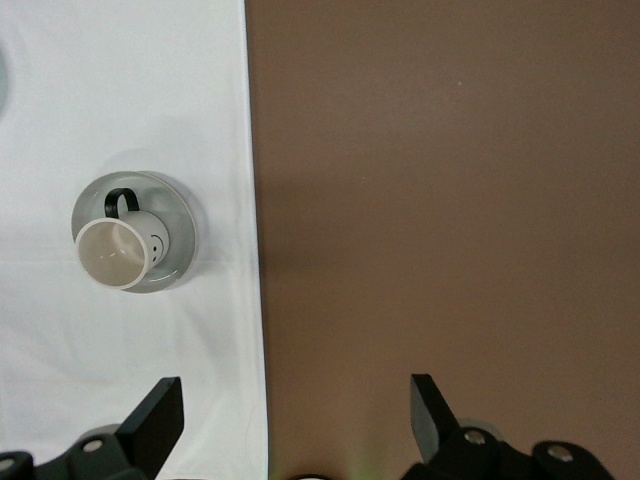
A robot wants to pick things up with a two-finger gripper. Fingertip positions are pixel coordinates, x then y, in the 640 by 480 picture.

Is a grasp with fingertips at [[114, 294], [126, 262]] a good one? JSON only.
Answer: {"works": true}

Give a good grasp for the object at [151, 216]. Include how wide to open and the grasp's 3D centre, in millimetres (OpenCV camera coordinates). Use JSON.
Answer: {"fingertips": [[134, 251], [167, 273]], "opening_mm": 52, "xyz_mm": [-234, 28, 526]}

